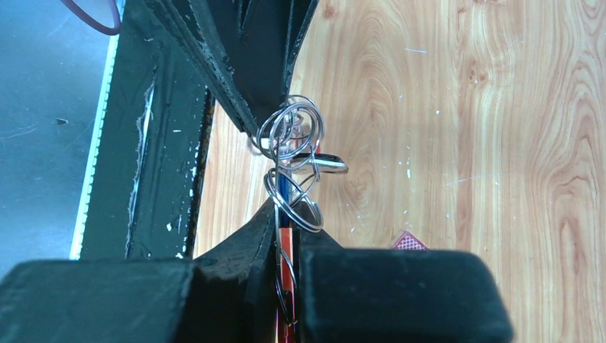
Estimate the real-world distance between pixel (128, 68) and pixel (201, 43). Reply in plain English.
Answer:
Around 0.332m.
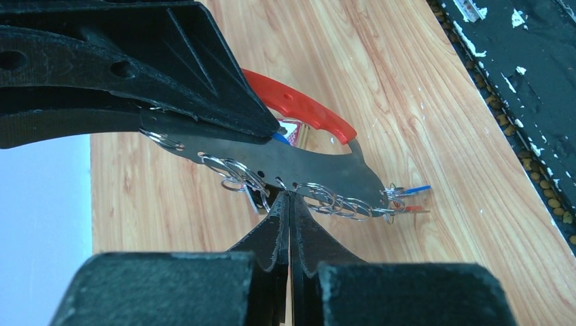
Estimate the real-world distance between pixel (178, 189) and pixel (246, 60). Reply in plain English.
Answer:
Around 0.222m.
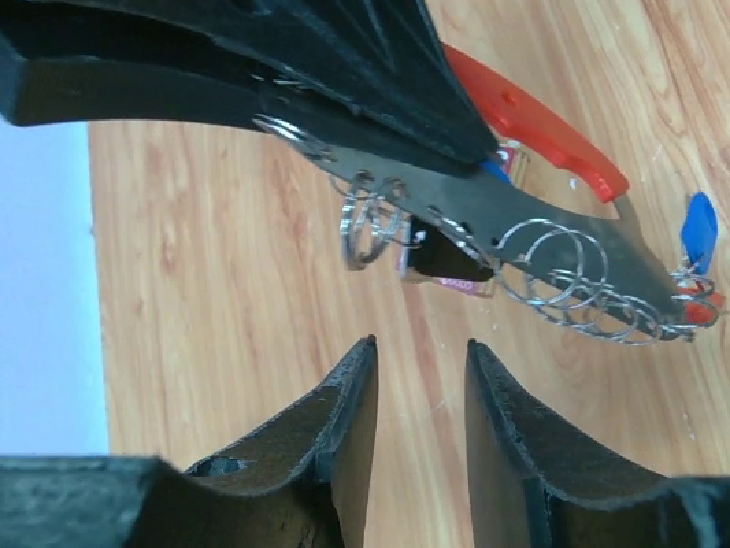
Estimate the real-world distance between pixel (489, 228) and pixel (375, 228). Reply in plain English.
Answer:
Around 0.031m.
